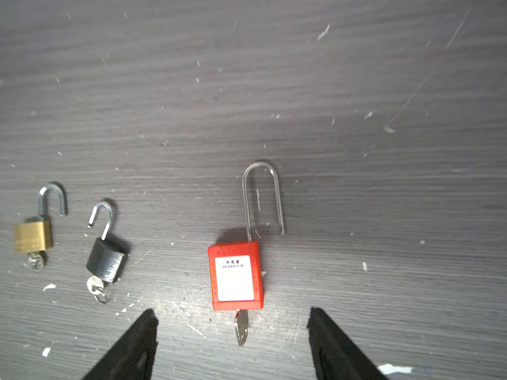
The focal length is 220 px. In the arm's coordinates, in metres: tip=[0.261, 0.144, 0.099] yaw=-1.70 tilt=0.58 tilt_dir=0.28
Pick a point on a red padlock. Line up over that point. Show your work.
Red padlock: pixel (233, 259)
Going straight down, the gripper lands at: (255, 274)
Gap right in the picture ≈ -0.016 m
Gap up in the picture ≈ 0.010 m
Picture right, in the arm's axes = (cos(yaw), sin(yaw)) = (cos(-1.70), sin(-1.70)) = (-0.129, -0.992)
Picture up, in the arm's axes = (-sin(yaw), cos(yaw)) = (0.992, -0.129)
Move = gap right × picture right + gap up × picture up = -0.016 × (-0.129, -0.992) + 0.010 × (0.992, -0.129) = (0.012, 0.015) m
Goal = tip + move = (0.261, 0.144) + (0.012, 0.015) = (0.273, 0.159) m
Length of the move = √(0.012² + 0.015²) = 0.019 m
Lined up before moving (within 0.02 m)? 0.019 < 0.02, so yes
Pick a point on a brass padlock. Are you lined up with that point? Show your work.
Brass padlock: pixel (31, 233)
Going straight down, the gripper lands at: (255, 274)
Gap right in the picture ≈ -0.222 m
Gap up in the picture ≈ 0.025 m
Picture right, in the arm's axes = (cos(yaw), sin(yaw)) = (cos(-1.70), sin(-1.70)) = (-0.129, -0.992)
Picture up, in the arm's axes = (-sin(yaw), cos(yaw)) = (0.992, -0.129)
Move = gap right × picture right + gap up × picture up = -0.222 × (-0.129, -0.992) + 0.025 × (0.992, -0.129) = (0.053, 0.217) m
Goal = tip + move = (0.261, 0.144) + (0.053, 0.217) = (0.314, 0.361) m
Length of the move = √(0.053² + 0.217²) = 0.223 m
Lined up (within 0.02 m)? 0.223 ≥ 0.02, so no
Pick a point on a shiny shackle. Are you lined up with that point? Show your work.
Shiny shackle: pixel (255, 164)
Going straight down, the gripper lands at: (255, 274)
Gap right in the picture ≈ -0.001 m
Gap up in the picture ≈ 0.080 m
Picture right, in the arm's axes = (cos(yaw), sin(yaw)) = (cos(-1.70), sin(-1.70)) = (-0.129, -0.992)
Picture up, in the arm's axes = (-sin(yaw), cos(yaw)) = (0.992, -0.129)
Move = gap right × picture right + gap up × picture up = -0.001 × (-0.129, -0.992) + 0.080 × (0.992, -0.129) = (0.079, -0.009) m
Goal = tip + move = (0.261, 0.144) + (0.079, -0.009) = (0.340, 0.135) m
Length of the move = √(0.079² + (-0.009)²) = 0.080 m
Lined up (within 0.02 m)? 0.080 ≥ 0.02, so no
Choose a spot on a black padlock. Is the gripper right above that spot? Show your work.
Black padlock: pixel (107, 254)
Going straight down, the gripper lands at: (255, 274)
Gap right in the picture ≈ -0.133 m
Gap up in the picture ≈ 0.008 m
Picture right, in the arm's axes = (cos(yaw), sin(yaw)) = (cos(-1.70), sin(-1.70)) = (-0.129, -0.992)
Picture up, in the arm's axes = (-sin(yaw), cos(yaw)) = (0.992, -0.129)
Move = gap right × picture right + gap up × picture up = -0.133 × (-0.129, -0.992) + 0.008 × (0.992, -0.129) = (0.025, 0.131) m
Goal = tip + move = (0.261, 0.144) + (0.025, 0.131) = (0.286, 0.275) m
Length of the move = √(0.025² + 0.131²) = 0.133 m
Lined up (within 0.02 m)? 0.133 ≥ 0.02, so no
